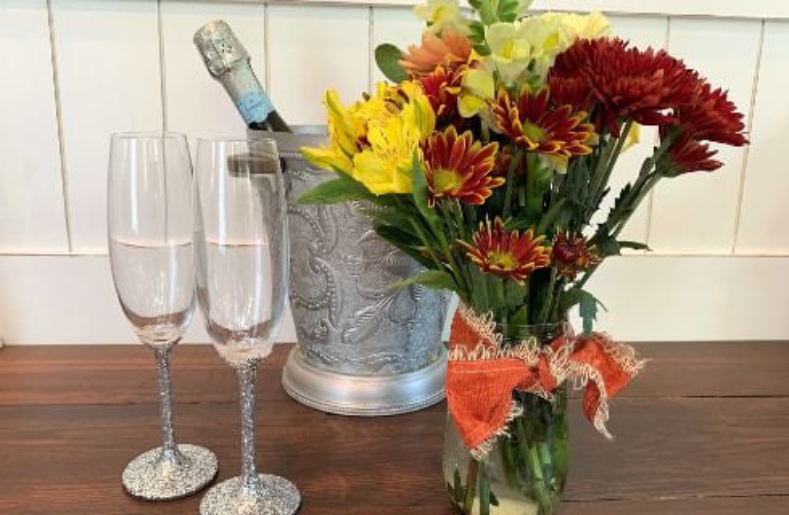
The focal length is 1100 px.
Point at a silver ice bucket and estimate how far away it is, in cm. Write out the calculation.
Position in the image: (353, 304)
Edges: (289, 134), (395, 411)
Size in the image = √((395 - 289)² + (411 - 134)²) = 297 px
Actual size ≈ 22.5 cm
Distance from the camera = focal length · actual size / size in the image = 1100 · 22.5 / 297 = 83.3 cm
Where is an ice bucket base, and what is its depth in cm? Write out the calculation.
Position in the image: (363, 388)
Edges: (282, 385), (443, 391)
Size in the image = √((443 - 282)² + (391 - 385)²) = 161 px
Actual size ≈ 12.3 cm
Distance from the camera = focal length · actual size / size in the image = 1100 · 12.3 / 161 = 84.0 cm
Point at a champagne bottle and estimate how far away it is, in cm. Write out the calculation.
Position in the image: (237, 76)
Edges: (205, 24), (272, 131)
Size in the image = √((272 - 205)² + (131 - 24)²) = 126 px
Actual size ≈ 9.5 cm
Distance from the camera = focal length · actual size / size in the image = 1100 · 9.5 / 126 = 82.9 cm
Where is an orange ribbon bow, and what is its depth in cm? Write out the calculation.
Position in the image: (528, 374)
Edges: (446, 383), (643, 366)
Size in the image = √((643 - 446)² + (383 - 366)²) = 198 px
Actual size ≈ 11.9 cm
Distance from the camera = focal length · actual size / size in the image = 1100 · 11.9 / 198 = 66.1 cm
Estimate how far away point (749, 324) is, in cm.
103.5
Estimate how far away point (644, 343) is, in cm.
102.7
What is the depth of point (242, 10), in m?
0.934
